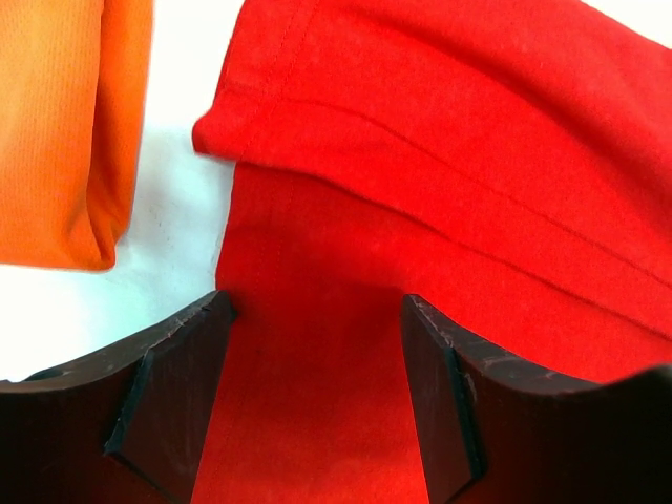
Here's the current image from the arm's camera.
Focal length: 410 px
- nearer to lens (the surface at (55, 478) / the surface at (35, 256)): the surface at (55, 478)
- the surface at (211, 179) distance from lens: 15.0 cm
- estimated depth of the surface at (253, 102): 14.6 cm
- the surface at (68, 331) range from camera: 15.1 cm
- 3D distance between the surface at (433, 228) and the surface at (68, 331): 14.0 cm
